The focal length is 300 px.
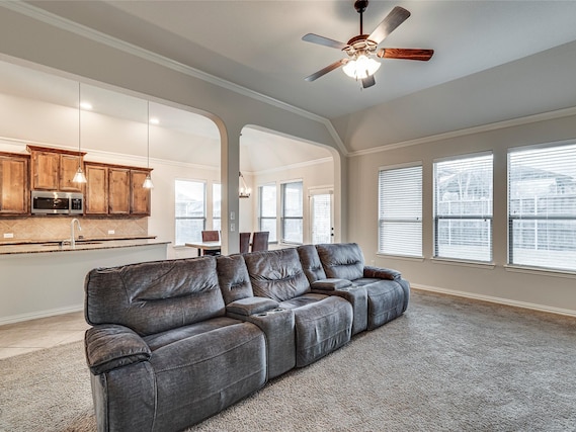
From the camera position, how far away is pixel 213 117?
4193 mm

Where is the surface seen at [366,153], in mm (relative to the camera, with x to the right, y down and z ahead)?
(1648, -1307, 6246)

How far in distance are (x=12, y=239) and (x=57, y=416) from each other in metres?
4.98

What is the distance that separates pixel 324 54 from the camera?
3.50m

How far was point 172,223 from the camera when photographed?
24.5ft

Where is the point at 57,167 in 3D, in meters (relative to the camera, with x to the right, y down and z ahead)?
(-4.37, -0.92, 5.75)

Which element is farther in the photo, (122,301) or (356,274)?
(356,274)

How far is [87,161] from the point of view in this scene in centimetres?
610

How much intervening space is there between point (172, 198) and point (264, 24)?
540cm

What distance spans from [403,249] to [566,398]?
12.0ft

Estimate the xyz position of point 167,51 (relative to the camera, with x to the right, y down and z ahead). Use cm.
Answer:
(-136, -186, 342)

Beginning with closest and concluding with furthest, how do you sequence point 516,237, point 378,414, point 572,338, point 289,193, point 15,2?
1. point 378,414
2. point 15,2
3. point 572,338
4. point 516,237
5. point 289,193

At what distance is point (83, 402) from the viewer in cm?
221

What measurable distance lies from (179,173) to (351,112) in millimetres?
4487

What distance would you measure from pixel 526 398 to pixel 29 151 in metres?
7.66

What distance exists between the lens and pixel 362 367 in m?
2.65

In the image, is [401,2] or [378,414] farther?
[401,2]

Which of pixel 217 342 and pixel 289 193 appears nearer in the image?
pixel 217 342

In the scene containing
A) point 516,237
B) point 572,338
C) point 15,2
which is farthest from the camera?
point 516,237

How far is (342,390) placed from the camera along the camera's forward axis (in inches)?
91.2

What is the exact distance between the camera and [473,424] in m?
1.92

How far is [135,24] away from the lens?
2970 mm

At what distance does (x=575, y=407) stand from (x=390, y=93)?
420cm
